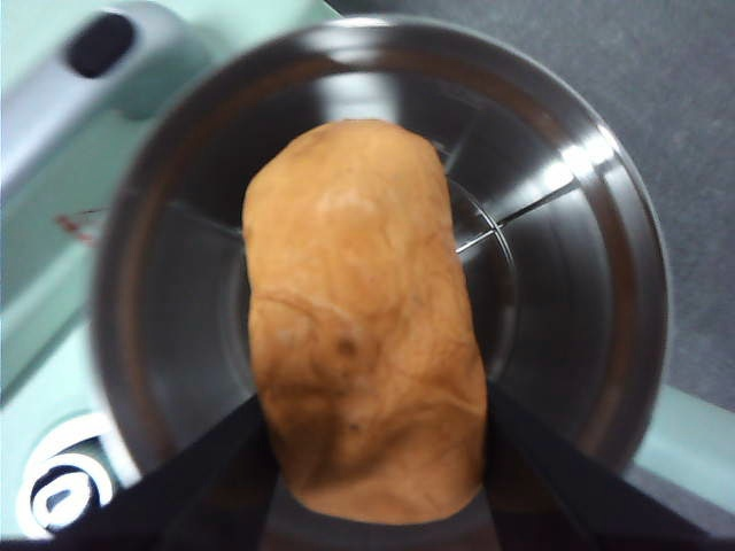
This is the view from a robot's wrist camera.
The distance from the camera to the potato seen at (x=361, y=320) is 9.6 cm.
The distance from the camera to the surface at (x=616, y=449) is 13.8 cm.
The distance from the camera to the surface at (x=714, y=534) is 28.1 cm.
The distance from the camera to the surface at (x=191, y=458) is 8.7 cm.
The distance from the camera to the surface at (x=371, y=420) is 9.4 cm.
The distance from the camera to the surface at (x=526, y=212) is 17.3 cm.
